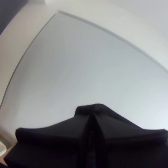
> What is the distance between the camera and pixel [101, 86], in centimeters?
Close to 83.2 centimeters.
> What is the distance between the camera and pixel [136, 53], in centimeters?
Close to 87.1 centimeters.
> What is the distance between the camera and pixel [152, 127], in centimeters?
Close to 78.8 centimeters.
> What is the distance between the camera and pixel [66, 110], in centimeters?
Close to 80.4 centimeters.
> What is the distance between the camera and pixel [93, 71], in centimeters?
Close to 84.8 centimeters.
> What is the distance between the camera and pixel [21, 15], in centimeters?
Close to 94.9 centimeters.
